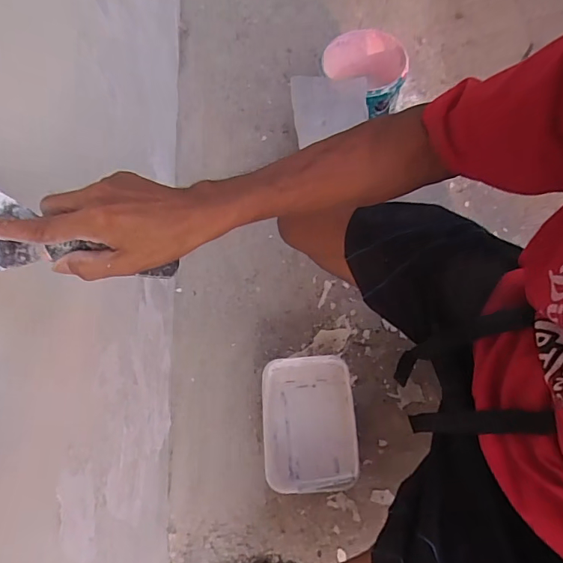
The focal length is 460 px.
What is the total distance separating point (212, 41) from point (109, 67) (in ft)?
1.724

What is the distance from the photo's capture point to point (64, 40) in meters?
0.629

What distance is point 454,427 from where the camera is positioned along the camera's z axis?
527 mm

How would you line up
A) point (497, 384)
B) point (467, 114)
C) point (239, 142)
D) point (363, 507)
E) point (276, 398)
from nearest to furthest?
point (467, 114) < point (497, 384) < point (363, 507) < point (276, 398) < point (239, 142)

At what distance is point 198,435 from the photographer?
2.527ft

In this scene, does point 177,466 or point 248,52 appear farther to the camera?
point 248,52

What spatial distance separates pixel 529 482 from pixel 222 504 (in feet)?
1.521

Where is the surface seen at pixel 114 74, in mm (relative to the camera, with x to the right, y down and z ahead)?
(-262, -326, 718)

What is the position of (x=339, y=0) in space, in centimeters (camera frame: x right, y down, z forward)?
(14.2, -68.9, 112.0)

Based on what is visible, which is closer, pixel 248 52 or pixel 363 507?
pixel 363 507

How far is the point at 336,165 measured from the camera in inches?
15.34

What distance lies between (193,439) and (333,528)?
10.37 inches

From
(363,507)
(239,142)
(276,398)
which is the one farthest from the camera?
(239,142)

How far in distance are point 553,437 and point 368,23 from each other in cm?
104.5

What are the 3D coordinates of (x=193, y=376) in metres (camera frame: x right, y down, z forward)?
(-0.157, 0.170, 0.814)

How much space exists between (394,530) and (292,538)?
0.238 metres

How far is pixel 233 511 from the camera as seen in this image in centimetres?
72.1

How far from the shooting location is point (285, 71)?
3.526ft

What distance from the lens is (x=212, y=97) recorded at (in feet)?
3.507

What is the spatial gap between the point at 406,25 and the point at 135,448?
3.575 ft

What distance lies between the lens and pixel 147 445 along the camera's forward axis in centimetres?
67.7

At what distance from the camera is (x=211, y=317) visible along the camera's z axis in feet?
2.789

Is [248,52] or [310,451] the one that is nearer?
[310,451]
